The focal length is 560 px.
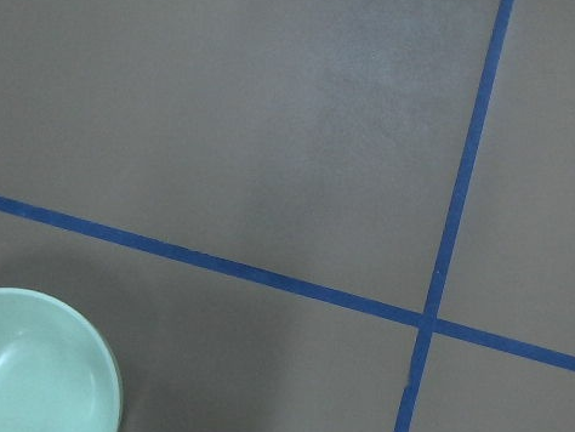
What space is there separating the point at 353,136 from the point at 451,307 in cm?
13.9

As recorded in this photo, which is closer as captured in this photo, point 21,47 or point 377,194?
point 377,194

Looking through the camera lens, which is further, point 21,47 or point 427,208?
point 21,47

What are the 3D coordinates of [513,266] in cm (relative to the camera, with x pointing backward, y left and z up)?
(-38.3, -15.9, -3.5)

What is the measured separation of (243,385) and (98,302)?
112 millimetres

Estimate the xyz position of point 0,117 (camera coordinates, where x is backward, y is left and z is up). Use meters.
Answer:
(-0.411, 0.201, 0.069)

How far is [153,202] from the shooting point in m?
0.397

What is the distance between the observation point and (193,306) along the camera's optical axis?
383 mm

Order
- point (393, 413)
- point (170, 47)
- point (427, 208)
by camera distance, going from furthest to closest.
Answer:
point (170, 47) > point (427, 208) > point (393, 413)

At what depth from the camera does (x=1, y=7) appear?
427mm

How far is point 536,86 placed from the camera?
1.338ft

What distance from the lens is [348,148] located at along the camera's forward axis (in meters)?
0.401

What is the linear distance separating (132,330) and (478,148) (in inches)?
10.75

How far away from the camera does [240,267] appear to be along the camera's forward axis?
0.387 meters

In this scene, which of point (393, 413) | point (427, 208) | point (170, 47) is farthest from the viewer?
point (170, 47)

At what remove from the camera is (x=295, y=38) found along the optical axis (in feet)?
1.371

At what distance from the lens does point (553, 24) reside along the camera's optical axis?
0.417 metres

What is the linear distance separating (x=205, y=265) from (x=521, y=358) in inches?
8.89

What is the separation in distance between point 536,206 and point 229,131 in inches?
8.88

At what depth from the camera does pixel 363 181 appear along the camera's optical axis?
397mm

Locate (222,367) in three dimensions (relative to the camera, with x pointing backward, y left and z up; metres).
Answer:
(-0.375, 0.043, -0.101)

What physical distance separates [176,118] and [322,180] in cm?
11.2
